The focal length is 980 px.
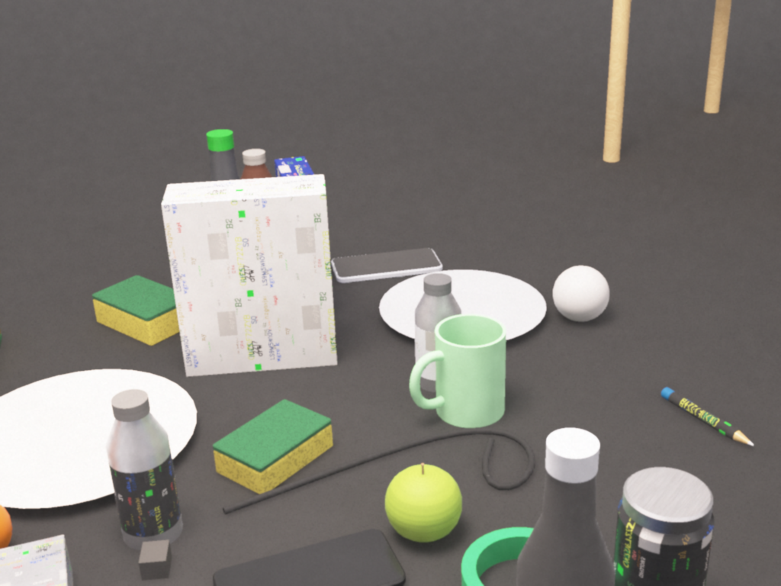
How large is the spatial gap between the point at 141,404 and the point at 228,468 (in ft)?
0.502

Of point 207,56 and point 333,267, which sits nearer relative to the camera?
point 333,267

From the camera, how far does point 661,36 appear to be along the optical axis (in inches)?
102.93

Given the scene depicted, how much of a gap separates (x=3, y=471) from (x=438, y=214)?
30.86 inches

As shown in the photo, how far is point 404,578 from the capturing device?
2.590 feet

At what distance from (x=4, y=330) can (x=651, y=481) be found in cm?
84.3

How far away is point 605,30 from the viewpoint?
2700mm

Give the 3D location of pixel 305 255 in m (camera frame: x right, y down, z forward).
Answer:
(-0.091, -0.040, 1.049)

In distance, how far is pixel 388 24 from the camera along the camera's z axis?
2881 mm

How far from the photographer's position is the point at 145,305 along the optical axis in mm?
1177

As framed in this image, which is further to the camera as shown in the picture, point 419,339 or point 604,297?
point 604,297

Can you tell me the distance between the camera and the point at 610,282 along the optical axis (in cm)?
127.9

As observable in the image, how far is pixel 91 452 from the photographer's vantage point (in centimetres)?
96.7

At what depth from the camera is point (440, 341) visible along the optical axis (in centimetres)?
96.7

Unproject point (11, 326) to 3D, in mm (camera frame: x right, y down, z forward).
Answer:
(-474, 41, 1226)

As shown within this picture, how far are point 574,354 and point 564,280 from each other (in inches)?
3.79

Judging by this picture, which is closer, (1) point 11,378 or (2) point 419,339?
(2) point 419,339
